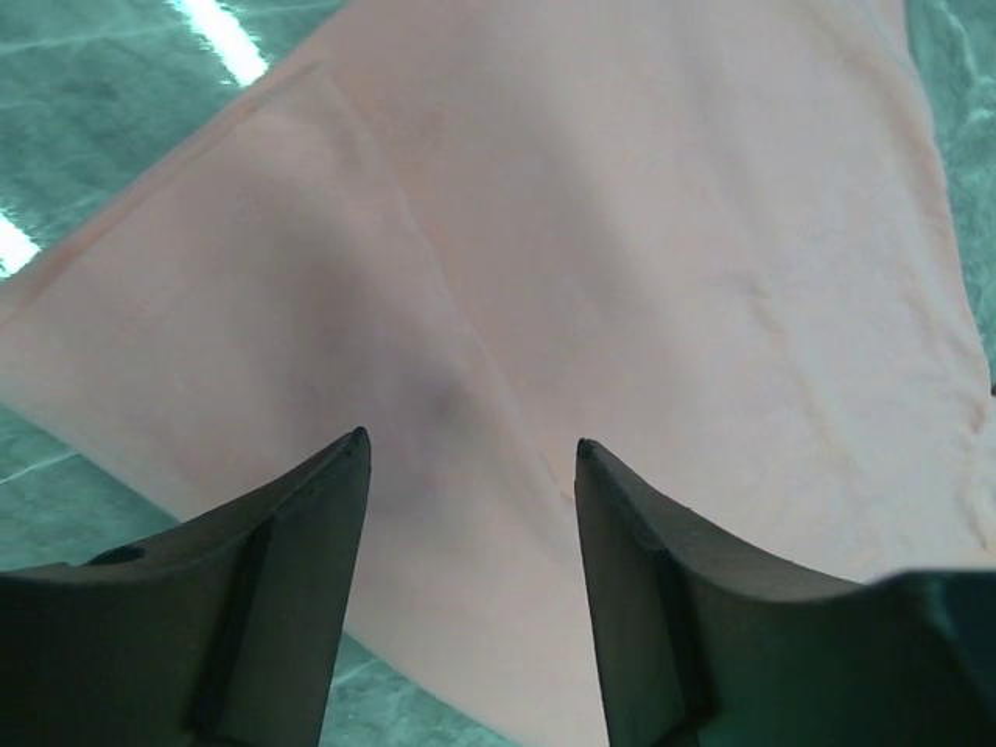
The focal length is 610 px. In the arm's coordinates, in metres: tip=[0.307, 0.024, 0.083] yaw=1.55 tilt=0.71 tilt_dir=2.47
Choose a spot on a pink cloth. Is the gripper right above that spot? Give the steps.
Pink cloth: at (489, 234)
Where the gripper would land: (384, 365)
Error right in the image ≈ 0.039 m
Error up in the image ≈ 0.044 m
Image right, in the arm's axes = (cos(yaw), sin(yaw)) = (cos(1.55), sin(1.55)) = (0.021, 1.000)
Image up, in the arm's axes = (-sin(yaw), cos(yaw)) = (-1.000, 0.021)
Move = error right · image right + error up · image up = 0.039 · (0.021, 1.000) + 0.044 · (-1.000, 0.021) = (-0.043, 0.040) m
New position = tip + move = (0.307, 0.024) + (-0.043, 0.040) = (0.264, 0.064) m
Distance to move = √((-0.043)² + 0.040²) = 0.059 m
Lined up (within 0.02 m)? 0.059 ≥ 0.02, so no
